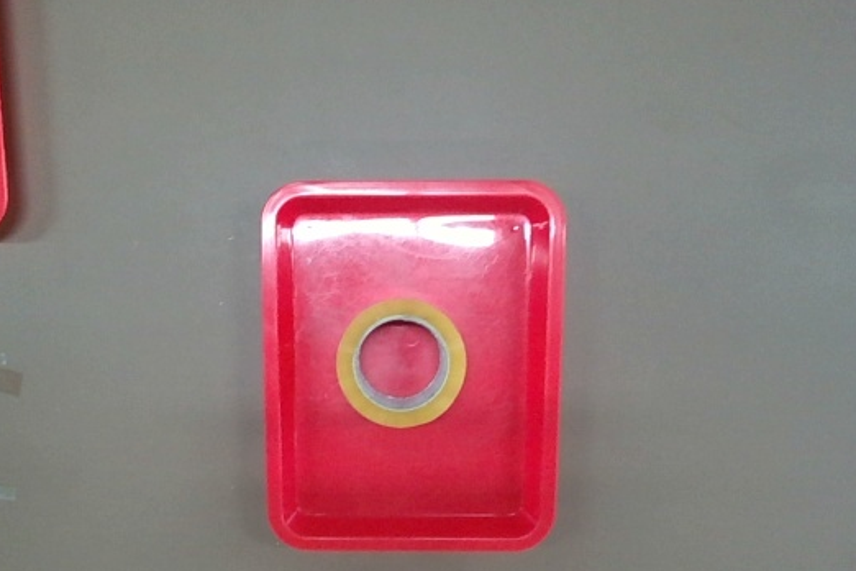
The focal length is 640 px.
The left gripper takes the red tray near 379,470 and the right gripper takes the tape, both held across their width. Which gripper is opened further, right arm or left arm?
Left arm.

Which would need a bigger patch of clear table to be put down, the red tray near 379,470 or the tape?
The red tray.

